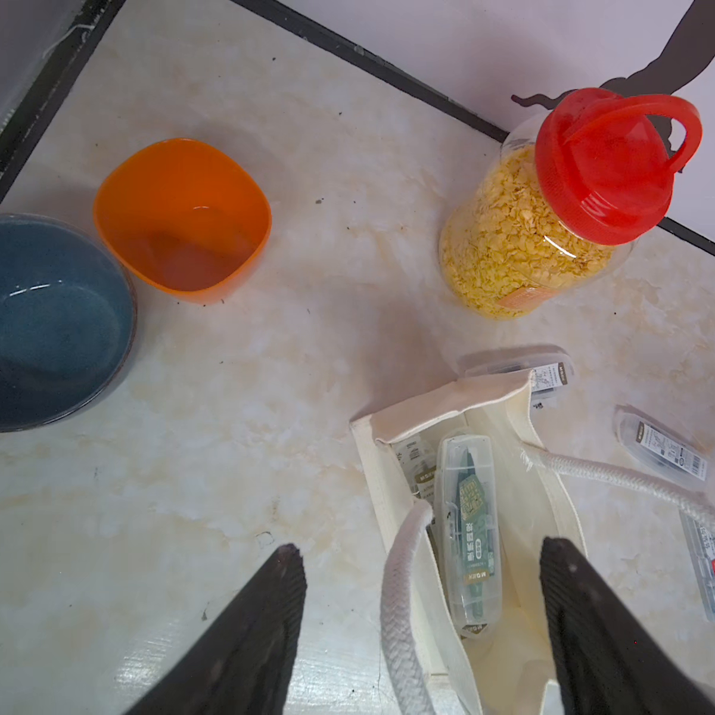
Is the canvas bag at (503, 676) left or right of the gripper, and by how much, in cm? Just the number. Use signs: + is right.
+6.1
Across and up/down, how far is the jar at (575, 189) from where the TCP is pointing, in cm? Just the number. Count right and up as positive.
[+10.7, +5.3]
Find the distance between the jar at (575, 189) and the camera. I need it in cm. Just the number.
27.2
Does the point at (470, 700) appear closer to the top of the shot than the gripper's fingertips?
No
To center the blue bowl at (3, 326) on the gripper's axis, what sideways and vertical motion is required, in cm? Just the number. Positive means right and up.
[-32.2, -4.1]
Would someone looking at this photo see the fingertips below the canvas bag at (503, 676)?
No
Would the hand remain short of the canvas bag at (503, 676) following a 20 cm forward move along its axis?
No
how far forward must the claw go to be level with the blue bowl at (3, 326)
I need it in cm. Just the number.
22.1
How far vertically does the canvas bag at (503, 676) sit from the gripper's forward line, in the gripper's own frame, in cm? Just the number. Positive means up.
-23.6
